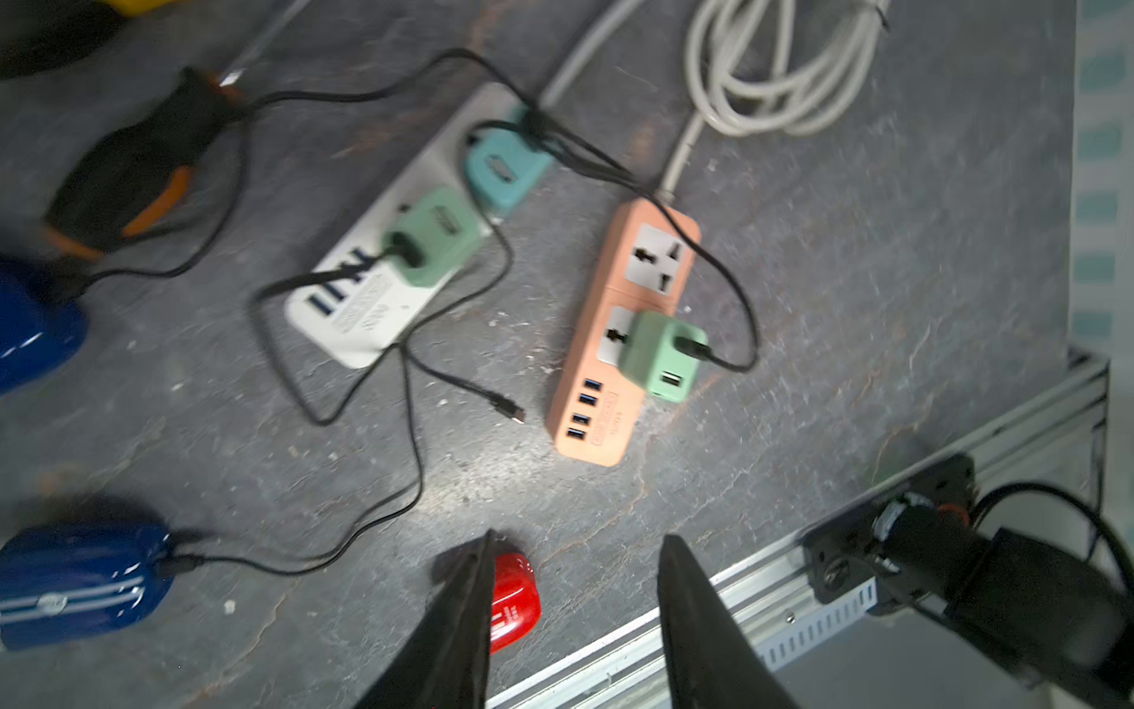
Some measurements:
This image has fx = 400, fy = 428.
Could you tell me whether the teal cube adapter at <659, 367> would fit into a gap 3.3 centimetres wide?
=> No.
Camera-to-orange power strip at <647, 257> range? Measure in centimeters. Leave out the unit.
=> 24.3
